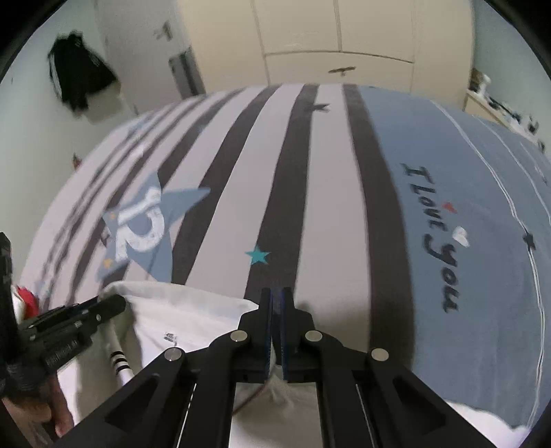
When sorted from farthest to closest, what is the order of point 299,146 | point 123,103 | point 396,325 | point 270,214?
point 123,103 > point 299,146 > point 270,214 > point 396,325

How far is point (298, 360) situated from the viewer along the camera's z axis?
7.3 centimetres

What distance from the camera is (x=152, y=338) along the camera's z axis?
0.509 feet

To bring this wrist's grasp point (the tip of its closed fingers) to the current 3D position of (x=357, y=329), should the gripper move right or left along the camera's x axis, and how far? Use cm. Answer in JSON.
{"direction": "right", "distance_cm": 6.2}

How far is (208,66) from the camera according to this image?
0.852 metres

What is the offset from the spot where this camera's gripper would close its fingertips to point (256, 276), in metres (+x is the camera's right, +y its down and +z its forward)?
(-0.019, -0.003, 0.056)

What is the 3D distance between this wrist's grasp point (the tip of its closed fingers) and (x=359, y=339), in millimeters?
76

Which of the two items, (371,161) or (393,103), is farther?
(393,103)

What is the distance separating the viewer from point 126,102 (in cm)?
150.6

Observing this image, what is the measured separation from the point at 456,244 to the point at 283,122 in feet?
1.051

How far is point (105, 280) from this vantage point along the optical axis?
0.209 m

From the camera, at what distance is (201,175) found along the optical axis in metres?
0.284

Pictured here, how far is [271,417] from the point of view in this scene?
0.112m

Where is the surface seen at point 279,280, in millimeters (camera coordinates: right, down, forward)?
(3, 35, 180)

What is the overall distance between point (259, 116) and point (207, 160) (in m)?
0.150

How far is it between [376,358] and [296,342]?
0.111 feet

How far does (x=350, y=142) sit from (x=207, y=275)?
0.855 feet

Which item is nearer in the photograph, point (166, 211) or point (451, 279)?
point (451, 279)

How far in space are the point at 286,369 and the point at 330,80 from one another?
3.792 ft

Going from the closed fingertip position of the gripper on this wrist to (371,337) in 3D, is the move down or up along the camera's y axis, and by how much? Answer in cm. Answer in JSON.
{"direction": "down", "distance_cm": 4.0}

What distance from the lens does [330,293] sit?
0.552ft

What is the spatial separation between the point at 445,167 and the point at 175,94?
6.857ft

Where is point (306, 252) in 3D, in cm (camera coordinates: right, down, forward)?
(2.7, 1.2, 19.2)

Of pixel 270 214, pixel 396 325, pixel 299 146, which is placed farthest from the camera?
pixel 299 146

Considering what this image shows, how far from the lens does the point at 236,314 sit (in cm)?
16.1

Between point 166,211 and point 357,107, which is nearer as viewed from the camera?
point 166,211

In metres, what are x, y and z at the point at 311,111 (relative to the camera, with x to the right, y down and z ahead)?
(0.066, -0.241, 0.347)
